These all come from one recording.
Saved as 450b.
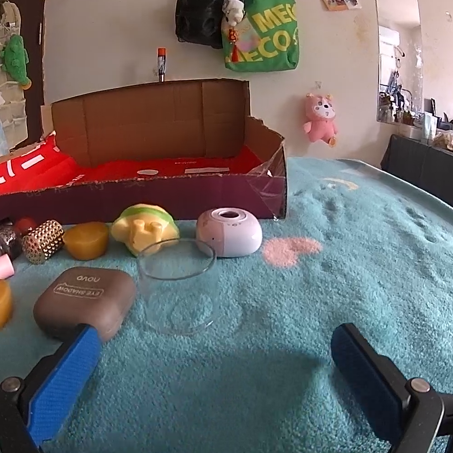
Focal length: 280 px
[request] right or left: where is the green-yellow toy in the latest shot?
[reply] left
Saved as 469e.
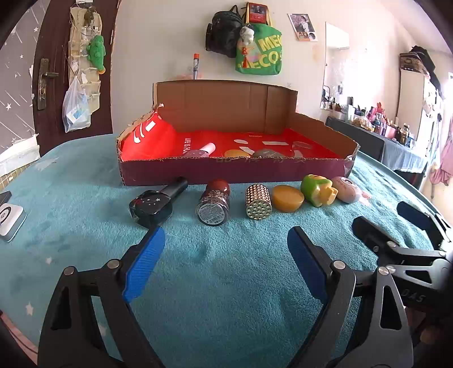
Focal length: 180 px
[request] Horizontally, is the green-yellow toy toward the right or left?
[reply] right
